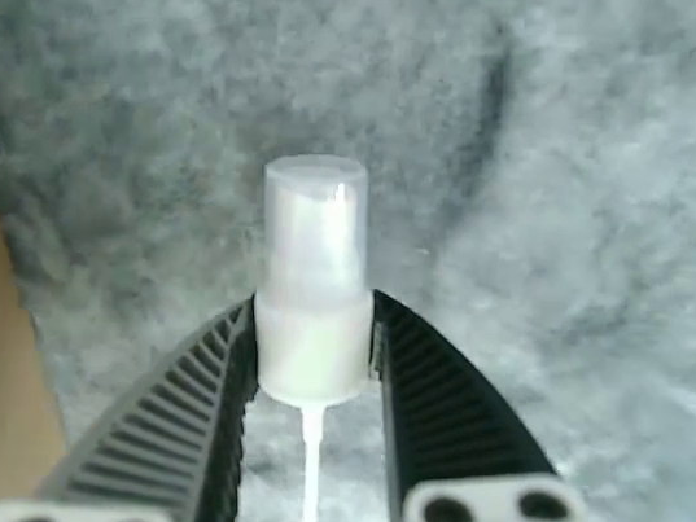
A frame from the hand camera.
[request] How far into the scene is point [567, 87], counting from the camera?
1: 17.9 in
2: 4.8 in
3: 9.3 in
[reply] 2
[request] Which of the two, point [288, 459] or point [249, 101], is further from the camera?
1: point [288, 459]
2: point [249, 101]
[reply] 1
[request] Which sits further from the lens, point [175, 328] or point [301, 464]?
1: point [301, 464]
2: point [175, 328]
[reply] 1
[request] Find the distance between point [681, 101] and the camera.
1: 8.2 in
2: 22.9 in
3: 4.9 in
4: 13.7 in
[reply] 3
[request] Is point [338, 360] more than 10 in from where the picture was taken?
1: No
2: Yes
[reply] 1
